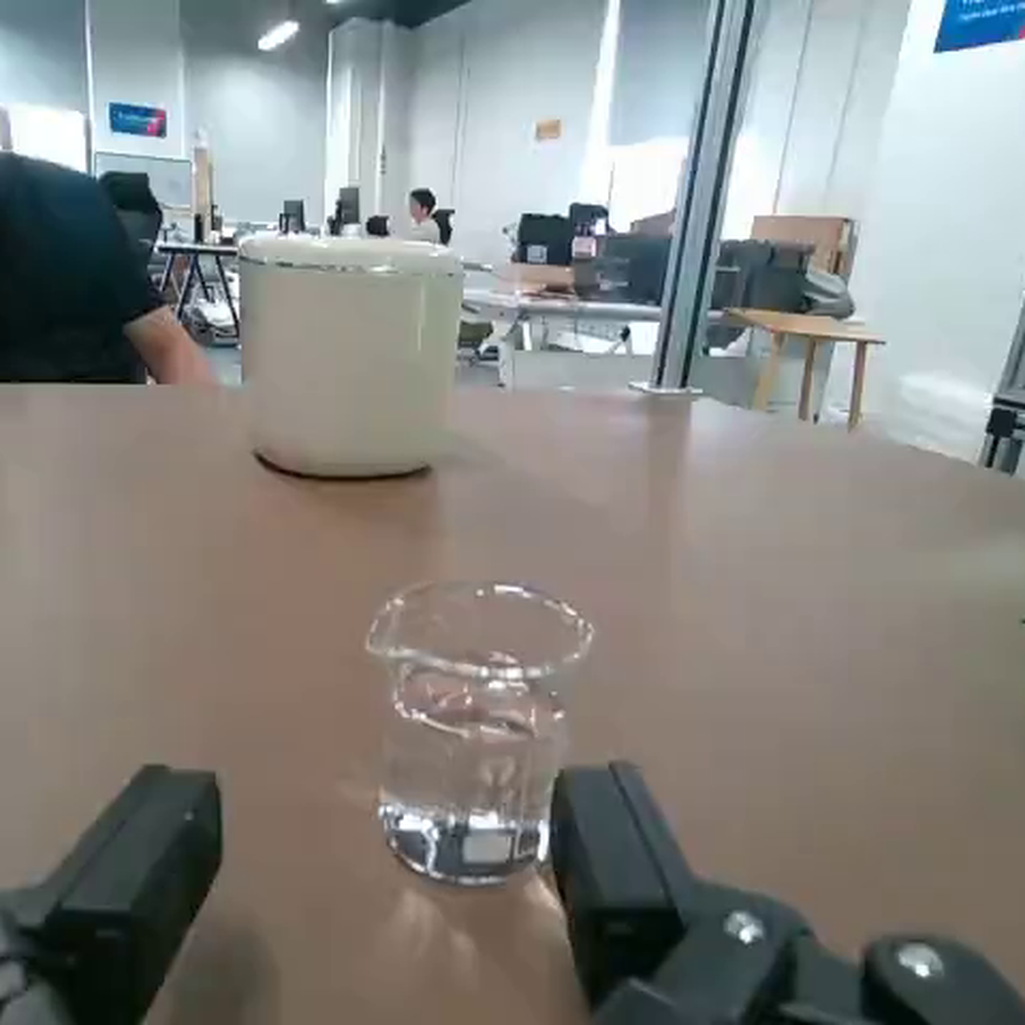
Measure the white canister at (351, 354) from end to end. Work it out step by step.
True span: about 13.6 cm
Edge pixels: (351, 240), (351, 477)
Apparent span = 477 - 240 = 237 px
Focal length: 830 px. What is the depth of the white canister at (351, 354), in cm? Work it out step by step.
Distance = focal length * true span / apparent span = 830 * 13.6 / 237 = 47.6 cm
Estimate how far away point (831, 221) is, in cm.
407.8
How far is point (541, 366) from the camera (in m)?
2.687
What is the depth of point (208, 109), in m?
5.822
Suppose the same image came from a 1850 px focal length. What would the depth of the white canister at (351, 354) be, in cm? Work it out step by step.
Distance = focal length * true span / apparent span = 1850 * 13.6 / 237 = 106.2 cm
